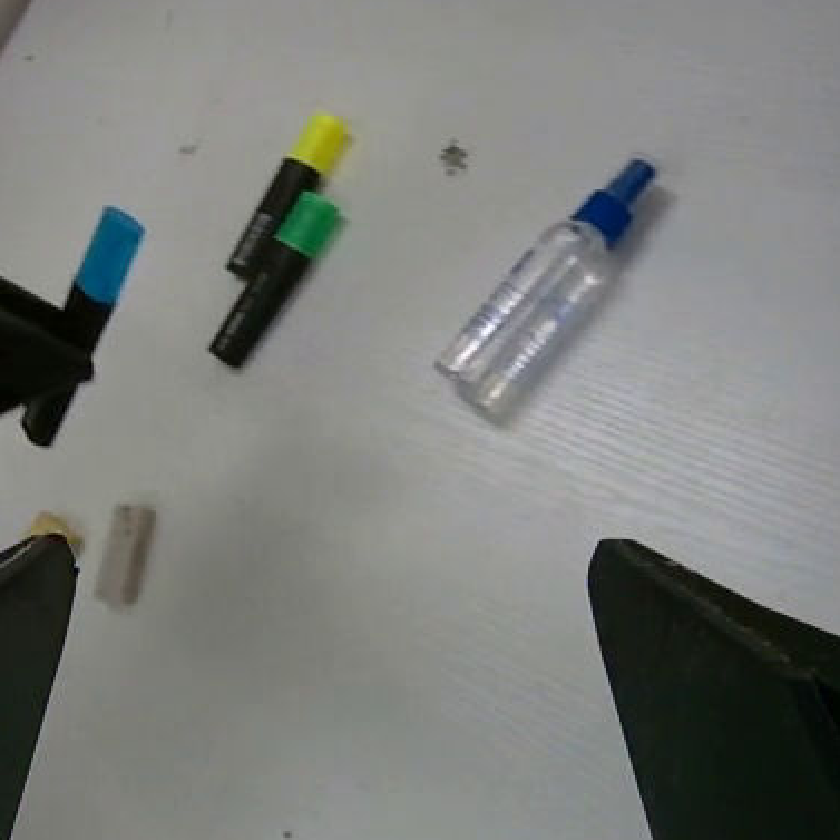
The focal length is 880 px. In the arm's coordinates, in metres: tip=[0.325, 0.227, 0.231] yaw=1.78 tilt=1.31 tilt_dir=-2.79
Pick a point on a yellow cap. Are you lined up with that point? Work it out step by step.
Yellow cap: at (321, 145)
Going straight down, the gripper lands at: (633, 702)
Offset right in the picture ~ -0.125 m
Offset up in the picture ~ 0.310 m
Picture right, in the arm's axes = (cos(yaw), sin(yaw)) = (cos(1.78), sin(1.78)) = (-0.208, 0.978)
Picture up, in the arm's axes = (-sin(yaw), cos(yaw)) = (-0.978, -0.208)
Move = offset right * picture right + offset up * picture up = -0.125 * (-0.208, 0.978) + 0.310 * (-0.978, -0.208) = (-0.277, -0.187) m
New position = tip + move = (0.325, 0.227) + (-0.277, -0.187) = (0.048, 0.040) m
Length of the move = sqrt((-0.277)**2 + (-0.187)**2) = 0.334 m
Lined up (within 0.02 m)? 0.334 >= 0.02, so no
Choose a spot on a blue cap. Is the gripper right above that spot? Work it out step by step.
Blue cap: at (604, 212)
Going straight down, the gripper lands at: (633, 702)
Offset right in the picture ~ 0.021 m, after correcting for the viewing angle (in raw pixels, the point is left of the landing spot)
Offset up in the picture ~ 0.202 m
Picture right, in the arm's axes = (cos(yaw), sin(yaw)) = (cos(1.78), sin(1.78)) = (-0.208, 0.978)
Picture up, in the arm's axes = (-sin(yaw), cos(yaw)) = (-0.978, -0.208)
Move = offset right * picture right + offset up * picture up = 0.021 * (-0.208, 0.978) + 0.202 * (-0.978, -0.208) = (-0.202, -0.021) m
New position = tip + move = (0.325, 0.227) + (-0.202, -0.021) = (0.123, 0.206) m
Length of the move = sqrt((-0.202)**2 + (-0.021)**2) = 0.203 m
Lined up (within 0.02 m)? 0.203 >= 0.02, so no
